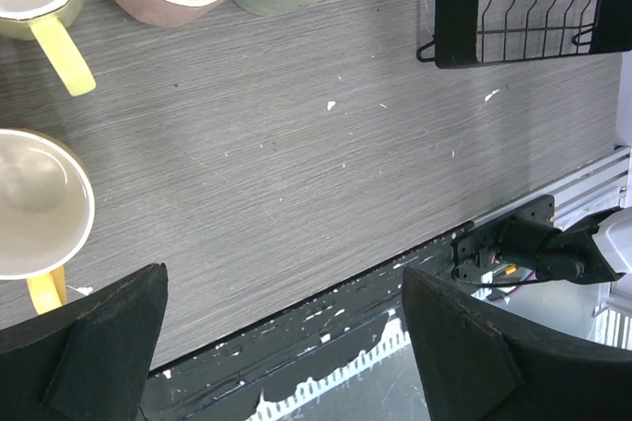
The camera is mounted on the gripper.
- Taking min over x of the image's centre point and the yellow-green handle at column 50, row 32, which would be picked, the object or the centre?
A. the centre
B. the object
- B
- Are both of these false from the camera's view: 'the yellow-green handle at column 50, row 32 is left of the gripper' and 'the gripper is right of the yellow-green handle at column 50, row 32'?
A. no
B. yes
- A
